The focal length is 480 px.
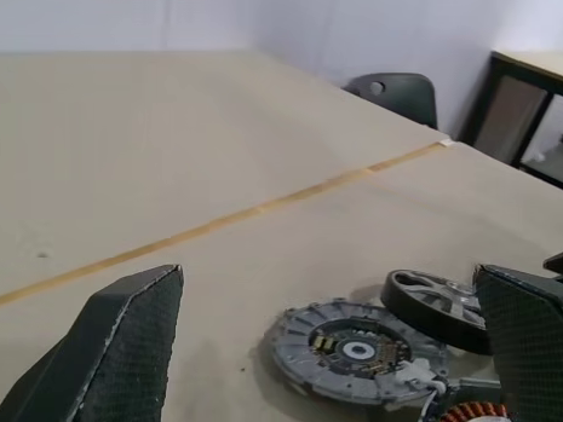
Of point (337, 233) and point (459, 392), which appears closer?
point (459, 392)

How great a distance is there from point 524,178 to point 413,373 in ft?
1.453

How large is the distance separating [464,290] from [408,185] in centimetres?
21.4

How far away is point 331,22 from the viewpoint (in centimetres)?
90.2

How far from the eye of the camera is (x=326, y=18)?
891 millimetres

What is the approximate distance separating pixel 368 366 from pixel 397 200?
23.3 centimetres

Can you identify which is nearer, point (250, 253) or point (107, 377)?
point (107, 377)

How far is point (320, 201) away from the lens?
15.26 inches

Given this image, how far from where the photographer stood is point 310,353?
8.71 inches

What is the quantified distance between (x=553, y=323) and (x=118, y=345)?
6.7cm

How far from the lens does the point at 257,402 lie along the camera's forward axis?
0.665ft

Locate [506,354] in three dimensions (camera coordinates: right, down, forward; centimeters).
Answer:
(4.4, 2.8, 8.9)

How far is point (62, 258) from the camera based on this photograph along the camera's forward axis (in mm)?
260

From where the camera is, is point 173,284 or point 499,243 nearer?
point 173,284

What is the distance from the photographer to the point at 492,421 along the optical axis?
192 millimetres

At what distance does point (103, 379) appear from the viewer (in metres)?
0.064

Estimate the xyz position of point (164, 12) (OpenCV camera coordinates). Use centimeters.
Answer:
(-16.1, -27.3, 66.8)

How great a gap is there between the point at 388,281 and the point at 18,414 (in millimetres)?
227

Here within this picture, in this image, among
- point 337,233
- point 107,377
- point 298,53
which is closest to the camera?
point 107,377

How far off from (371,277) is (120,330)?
254 millimetres

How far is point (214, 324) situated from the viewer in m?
0.240

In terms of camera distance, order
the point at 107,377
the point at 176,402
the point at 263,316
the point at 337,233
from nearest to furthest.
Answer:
the point at 107,377
the point at 176,402
the point at 263,316
the point at 337,233

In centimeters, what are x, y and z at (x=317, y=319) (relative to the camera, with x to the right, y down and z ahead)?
(1.9, 5.7, 24.5)
